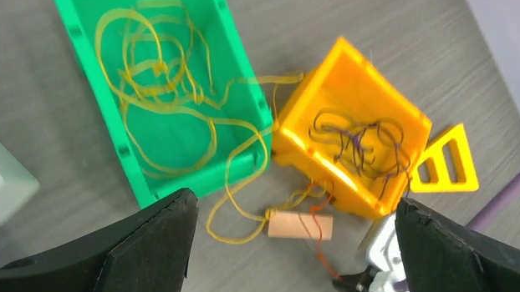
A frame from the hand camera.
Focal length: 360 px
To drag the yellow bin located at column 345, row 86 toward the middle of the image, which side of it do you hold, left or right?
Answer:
Left.
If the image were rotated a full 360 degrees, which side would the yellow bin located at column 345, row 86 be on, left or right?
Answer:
Right.
